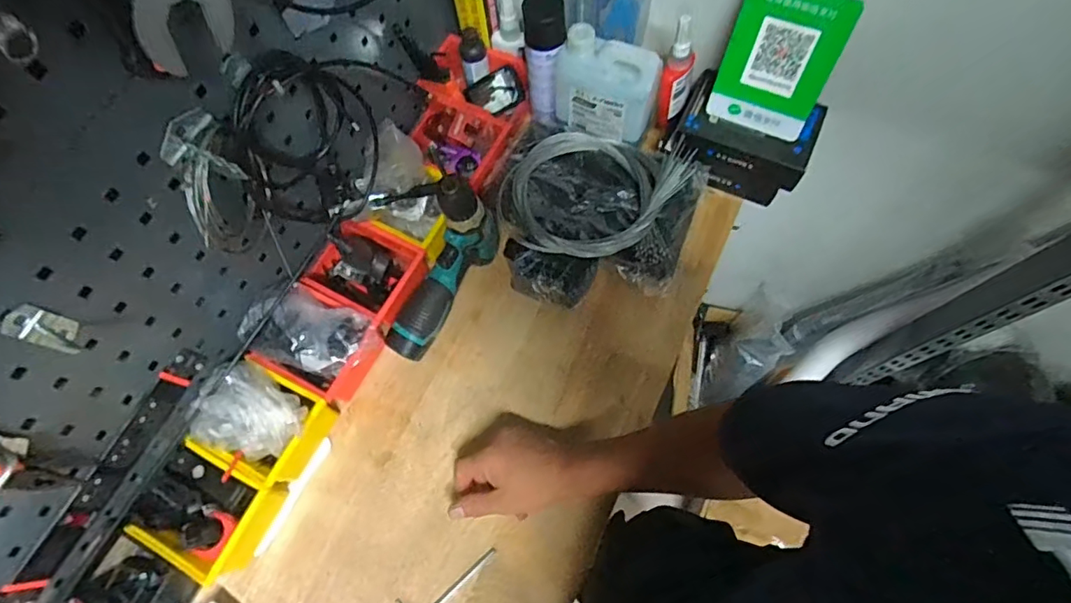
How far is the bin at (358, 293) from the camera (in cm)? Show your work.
Endpoints: (322, 250), (411, 294)
True size ≈ 12.9 cm
Size in the image = √((411 − 322)² + (294 − 250)²) = 99 px
Focal length ≈ 550 px
Depth = focal length × true size ÷ size in the image = 550 × 12.9 ÷ 99 = 71.7 cm
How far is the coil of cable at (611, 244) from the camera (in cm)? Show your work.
Endpoints: (499, 188), (684, 187)
True size ≈ 23.3 cm
Size in the image = √((684 − 499)² + (188 − 187)²) = 185 px
Depth = focal length × true size ÷ size in the image = 550 × 23.3 ÷ 185 = 69.3 cm
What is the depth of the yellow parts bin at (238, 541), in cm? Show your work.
Endpoints: (245, 462), (174, 567)
True size ≈ 14.0 cm
Size in the image = √((245 − 174)² + (567 − 462)²) = 127 px
Depth = focal length × true size ÷ size in the image = 550 × 14.0 ÷ 127 = 60.6 cm
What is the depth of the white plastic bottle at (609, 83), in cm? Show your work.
Endpoints: (591, 25), (567, 128)
True size ≈ 12.8 cm
Size in the image = √((591 − 567)² + (128 − 25)²) = 106 px
Depth = focal length × true size ÷ size in the image = 550 × 12.8 ÷ 106 = 66.4 cm
